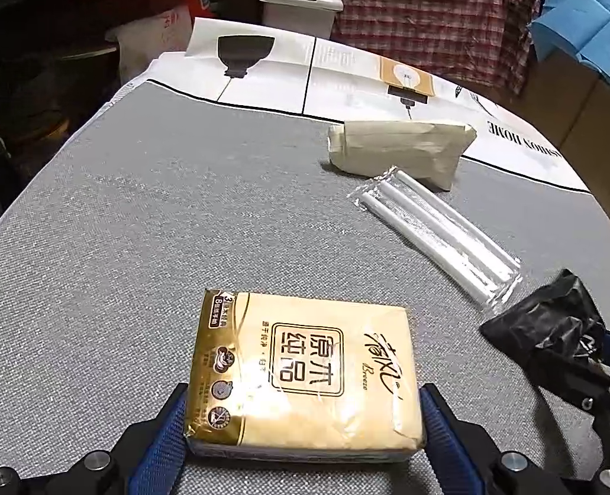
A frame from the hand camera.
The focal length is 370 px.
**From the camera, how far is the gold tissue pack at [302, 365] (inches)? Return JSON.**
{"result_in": 4.1}

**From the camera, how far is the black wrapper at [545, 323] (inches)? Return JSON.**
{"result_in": 5.6}

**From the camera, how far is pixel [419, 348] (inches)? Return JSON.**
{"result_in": 5.7}

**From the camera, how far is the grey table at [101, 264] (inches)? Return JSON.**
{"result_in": 5.5}

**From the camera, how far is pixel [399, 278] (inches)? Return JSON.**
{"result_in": 6.7}

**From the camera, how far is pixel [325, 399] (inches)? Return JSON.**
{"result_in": 3.8}

